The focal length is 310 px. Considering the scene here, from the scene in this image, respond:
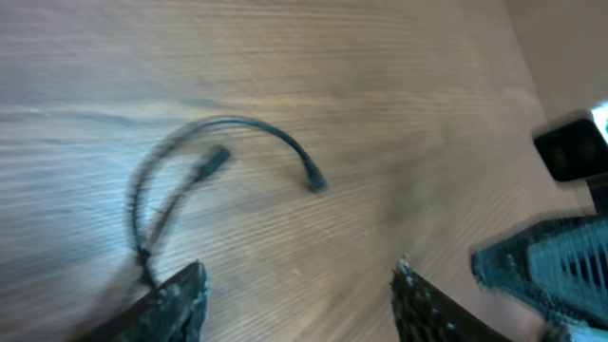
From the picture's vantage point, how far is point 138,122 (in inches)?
7.10

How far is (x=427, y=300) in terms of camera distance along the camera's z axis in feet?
0.230

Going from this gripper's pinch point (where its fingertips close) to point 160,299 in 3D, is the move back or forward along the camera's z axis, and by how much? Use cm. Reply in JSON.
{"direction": "back", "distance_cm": 2.7}

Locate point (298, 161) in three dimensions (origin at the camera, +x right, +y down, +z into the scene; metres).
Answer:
(-0.005, -0.008, 0.246)

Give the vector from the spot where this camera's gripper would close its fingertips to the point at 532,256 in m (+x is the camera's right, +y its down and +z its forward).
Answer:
(0.105, 0.005, 0.044)

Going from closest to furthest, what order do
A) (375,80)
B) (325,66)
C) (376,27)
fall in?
1. (325,66)
2. (375,80)
3. (376,27)

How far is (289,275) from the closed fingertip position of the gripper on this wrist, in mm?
128

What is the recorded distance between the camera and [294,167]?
0.794 ft

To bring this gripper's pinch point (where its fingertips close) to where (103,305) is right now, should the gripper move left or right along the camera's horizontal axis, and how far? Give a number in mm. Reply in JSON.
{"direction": "left", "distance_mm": 98}

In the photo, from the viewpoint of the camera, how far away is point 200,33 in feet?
0.721

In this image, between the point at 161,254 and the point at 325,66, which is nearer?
the point at 161,254

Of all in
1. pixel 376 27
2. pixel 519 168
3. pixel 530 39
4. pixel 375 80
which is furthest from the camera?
pixel 530 39

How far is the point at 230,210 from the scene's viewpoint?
20.2 cm

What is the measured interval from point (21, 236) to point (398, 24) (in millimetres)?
427

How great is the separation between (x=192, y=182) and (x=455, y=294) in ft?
0.985

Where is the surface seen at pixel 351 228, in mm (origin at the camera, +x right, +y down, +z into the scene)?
(39, 48, 263)

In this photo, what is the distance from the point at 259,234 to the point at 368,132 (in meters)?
0.158

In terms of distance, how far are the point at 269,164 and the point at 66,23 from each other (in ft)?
0.473

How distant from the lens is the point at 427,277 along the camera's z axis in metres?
0.309

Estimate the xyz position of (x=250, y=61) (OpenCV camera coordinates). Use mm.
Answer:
(-43, -86, 241)

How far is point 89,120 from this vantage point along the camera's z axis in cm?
16.6

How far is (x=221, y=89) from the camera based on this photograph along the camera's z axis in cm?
22.0

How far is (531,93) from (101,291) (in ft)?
2.863

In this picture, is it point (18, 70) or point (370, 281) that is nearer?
point (18, 70)

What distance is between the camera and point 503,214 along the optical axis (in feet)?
1.504

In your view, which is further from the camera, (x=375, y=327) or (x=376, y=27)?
(x=376, y=27)

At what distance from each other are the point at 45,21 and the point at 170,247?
0.457 ft
